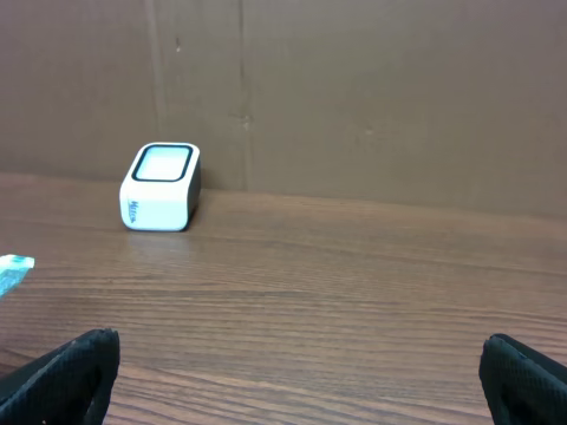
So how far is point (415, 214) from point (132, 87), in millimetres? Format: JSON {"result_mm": 487}
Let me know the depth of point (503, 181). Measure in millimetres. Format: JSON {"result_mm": 571}
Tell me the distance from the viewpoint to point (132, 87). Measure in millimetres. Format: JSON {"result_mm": 618}
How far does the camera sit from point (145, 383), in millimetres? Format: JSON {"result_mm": 303}
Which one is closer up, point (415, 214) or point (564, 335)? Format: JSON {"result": "point (564, 335)"}
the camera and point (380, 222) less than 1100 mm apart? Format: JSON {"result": true}
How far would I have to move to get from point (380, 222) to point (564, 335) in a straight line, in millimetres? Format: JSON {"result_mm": 260}
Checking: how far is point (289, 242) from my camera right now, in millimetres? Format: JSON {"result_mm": 502}
